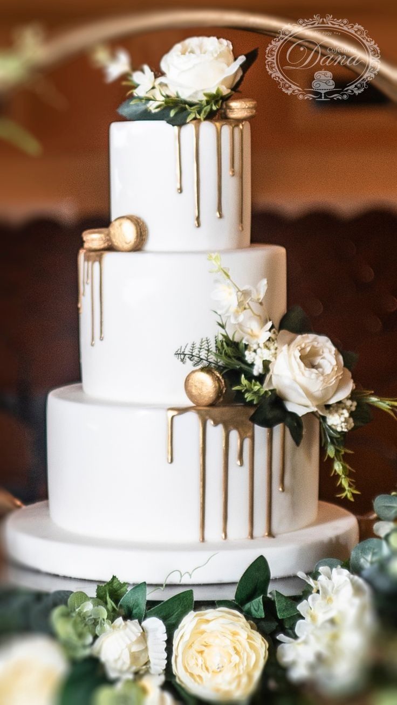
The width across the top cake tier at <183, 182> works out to 16 cm.
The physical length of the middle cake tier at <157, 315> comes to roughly 25 cm.
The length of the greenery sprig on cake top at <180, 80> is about 16 cm.
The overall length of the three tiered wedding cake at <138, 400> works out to 59 cm.
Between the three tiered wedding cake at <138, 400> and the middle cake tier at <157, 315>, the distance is 10 cm.
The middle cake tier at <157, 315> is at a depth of 149 cm.
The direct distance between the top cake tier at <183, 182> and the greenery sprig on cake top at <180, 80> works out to 11 cm.
